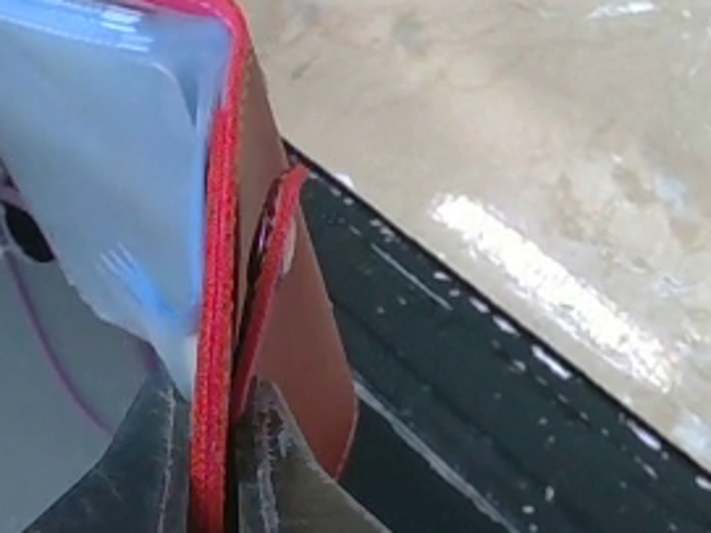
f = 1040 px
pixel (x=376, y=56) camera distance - 0.454m
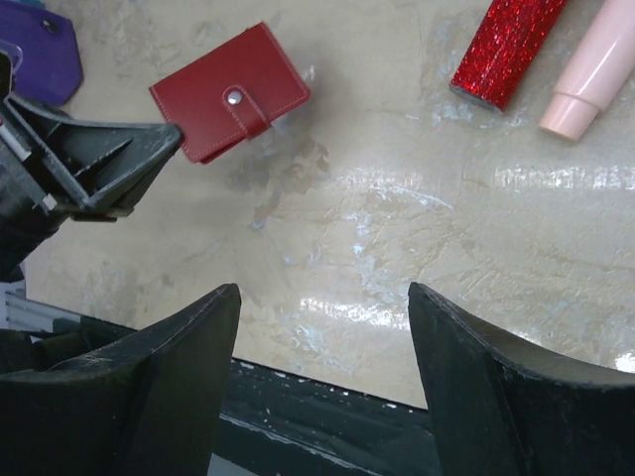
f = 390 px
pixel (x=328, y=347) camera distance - 0.348m
